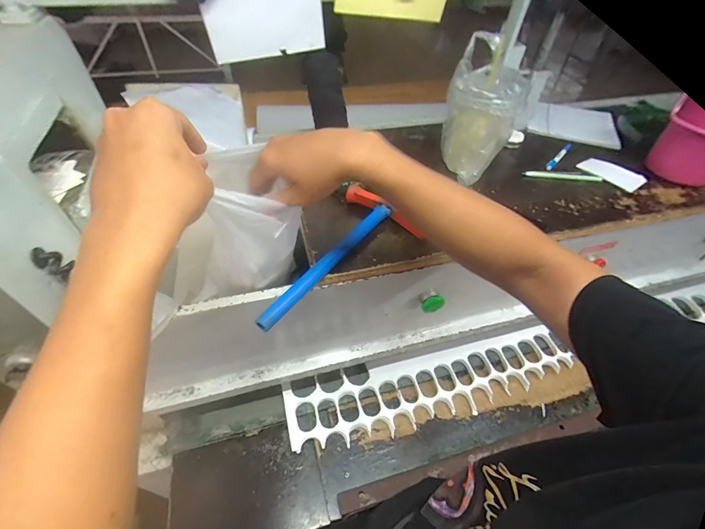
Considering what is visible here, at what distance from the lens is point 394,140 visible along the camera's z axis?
77.3 centimetres

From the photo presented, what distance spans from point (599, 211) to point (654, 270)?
0.35m

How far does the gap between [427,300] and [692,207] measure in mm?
477

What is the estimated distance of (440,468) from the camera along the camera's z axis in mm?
560

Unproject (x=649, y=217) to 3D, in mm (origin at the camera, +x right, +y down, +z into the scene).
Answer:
(485, -76, 548)

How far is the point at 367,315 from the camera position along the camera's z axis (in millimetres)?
705

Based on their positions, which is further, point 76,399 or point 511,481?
point 511,481

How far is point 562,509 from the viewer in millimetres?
252

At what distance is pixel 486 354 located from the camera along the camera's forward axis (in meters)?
0.72

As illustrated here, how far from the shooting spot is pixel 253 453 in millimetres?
611

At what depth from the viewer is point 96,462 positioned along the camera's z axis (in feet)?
0.54

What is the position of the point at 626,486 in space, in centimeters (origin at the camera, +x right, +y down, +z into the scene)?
(18.6, 15.1, 22.8)

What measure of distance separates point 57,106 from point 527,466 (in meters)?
0.74

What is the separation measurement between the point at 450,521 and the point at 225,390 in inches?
14.91

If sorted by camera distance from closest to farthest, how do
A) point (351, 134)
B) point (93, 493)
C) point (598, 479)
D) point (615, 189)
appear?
point (93, 493) < point (598, 479) < point (351, 134) < point (615, 189)

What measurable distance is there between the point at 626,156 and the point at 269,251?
31.87 inches

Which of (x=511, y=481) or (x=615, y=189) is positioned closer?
(x=511, y=481)

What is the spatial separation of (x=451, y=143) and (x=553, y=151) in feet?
0.85

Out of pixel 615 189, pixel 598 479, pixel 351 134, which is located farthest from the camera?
pixel 615 189

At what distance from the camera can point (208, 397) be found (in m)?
0.56

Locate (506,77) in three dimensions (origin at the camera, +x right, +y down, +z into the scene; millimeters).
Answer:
(233, -283, 510)

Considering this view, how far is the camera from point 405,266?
47.8 centimetres

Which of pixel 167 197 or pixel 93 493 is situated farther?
pixel 167 197
